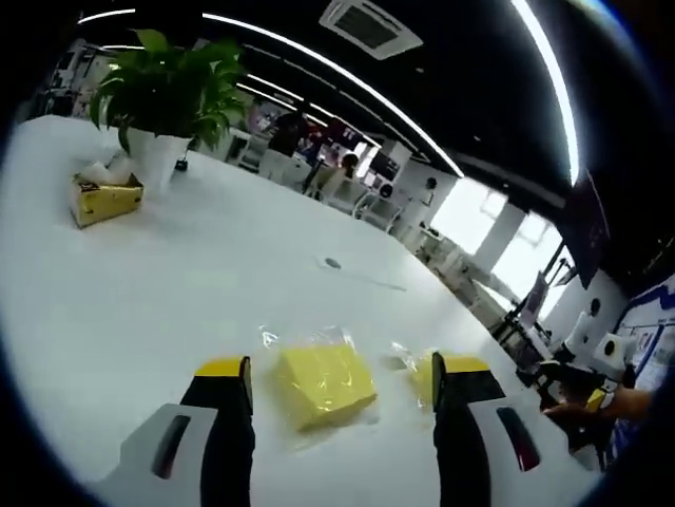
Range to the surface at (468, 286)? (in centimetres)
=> 422cm
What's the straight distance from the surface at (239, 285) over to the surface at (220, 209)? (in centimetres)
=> 25cm
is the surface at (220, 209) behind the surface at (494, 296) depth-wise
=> No
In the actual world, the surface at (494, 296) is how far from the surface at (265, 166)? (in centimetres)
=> 314cm
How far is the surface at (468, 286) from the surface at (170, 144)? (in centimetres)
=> 507cm
